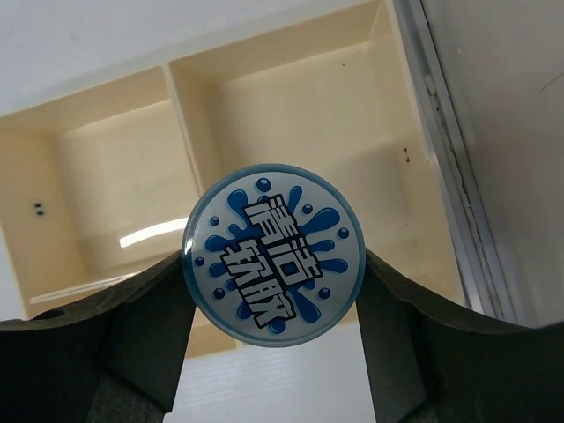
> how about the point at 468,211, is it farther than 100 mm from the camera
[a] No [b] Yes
b
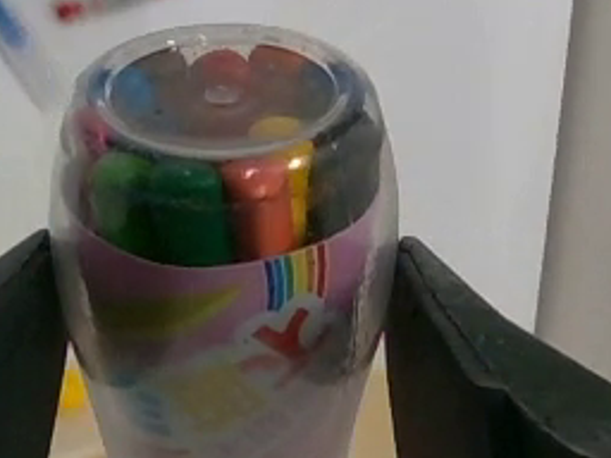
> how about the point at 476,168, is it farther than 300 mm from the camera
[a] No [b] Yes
b
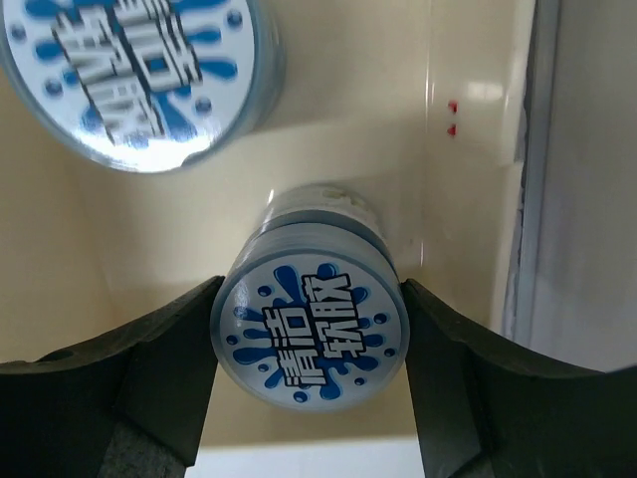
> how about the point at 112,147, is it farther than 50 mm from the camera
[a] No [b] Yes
b
